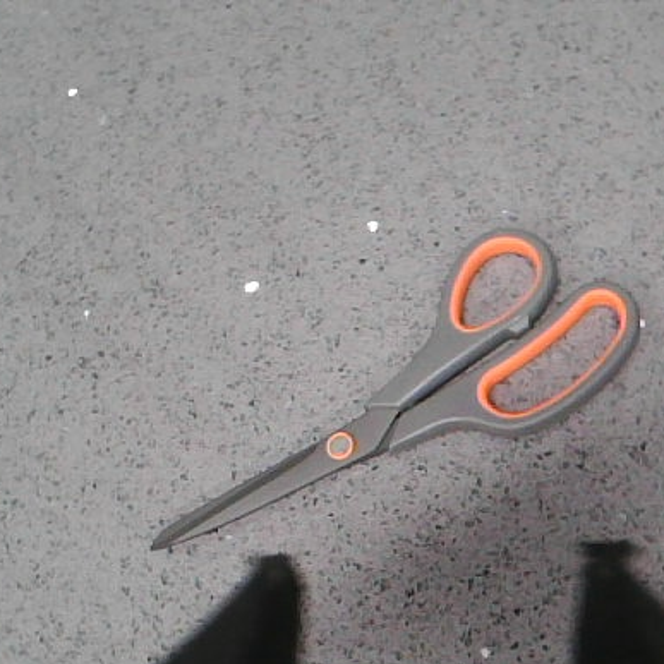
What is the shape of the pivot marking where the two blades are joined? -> A circular ring
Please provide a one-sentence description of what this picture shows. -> A pair of grey scissors with orange-lined handles lies on a speckled grey surface, with two dark gripper fingers visible at the lower edge.
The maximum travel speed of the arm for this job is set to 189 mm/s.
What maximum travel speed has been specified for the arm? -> 189 mm/s
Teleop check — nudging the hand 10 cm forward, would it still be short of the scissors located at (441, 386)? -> Yes.
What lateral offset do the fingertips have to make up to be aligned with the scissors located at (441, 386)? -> Right 0.3 cm.
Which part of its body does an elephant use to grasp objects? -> Its trunk
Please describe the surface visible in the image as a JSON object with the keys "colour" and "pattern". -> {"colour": "grey", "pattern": "speckled"}
